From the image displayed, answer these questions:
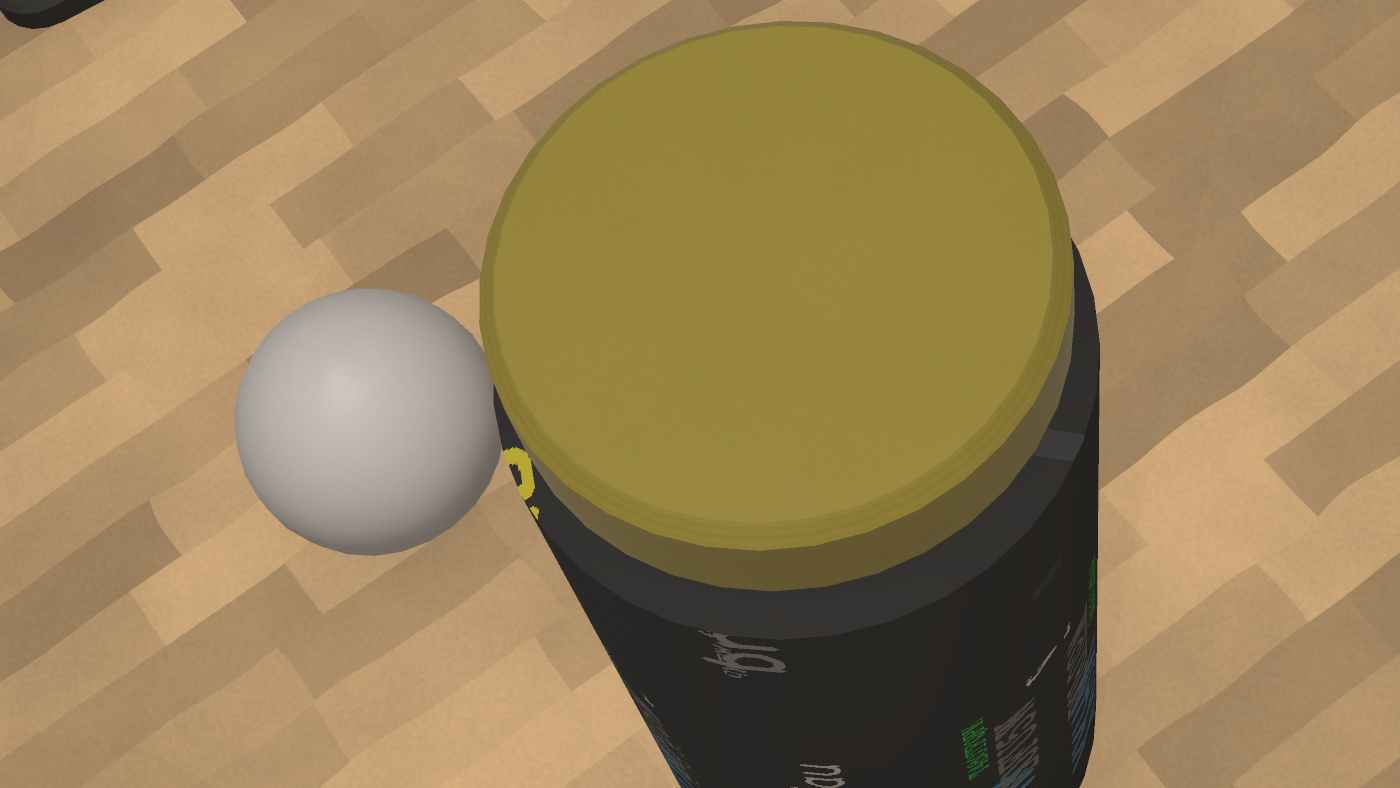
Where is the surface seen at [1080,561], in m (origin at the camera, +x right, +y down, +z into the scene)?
(0.044, 0.019, 0.275)

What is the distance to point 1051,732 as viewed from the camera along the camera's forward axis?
1.018ft

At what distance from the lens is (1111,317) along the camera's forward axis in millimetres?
394

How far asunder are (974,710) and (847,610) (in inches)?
1.71

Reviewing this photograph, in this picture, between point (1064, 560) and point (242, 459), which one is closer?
point (1064, 560)

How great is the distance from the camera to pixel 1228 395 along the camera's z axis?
38.5 centimetres

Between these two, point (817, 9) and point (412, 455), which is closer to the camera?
point (412, 455)

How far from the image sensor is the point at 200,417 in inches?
16.19

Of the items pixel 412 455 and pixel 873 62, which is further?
pixel 412 455

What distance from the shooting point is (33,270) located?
0.429 m

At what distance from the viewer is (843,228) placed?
23.8 centimetres

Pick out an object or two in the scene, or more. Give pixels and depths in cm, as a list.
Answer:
- jar (810, 411): 23.0 cm

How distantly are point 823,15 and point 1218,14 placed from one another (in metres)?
0.070

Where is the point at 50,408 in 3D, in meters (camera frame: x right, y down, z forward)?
(-0.114, 0.003, 0.416)

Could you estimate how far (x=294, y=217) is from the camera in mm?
426

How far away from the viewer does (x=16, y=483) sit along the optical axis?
1.348ft

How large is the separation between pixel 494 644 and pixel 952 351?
0.171m
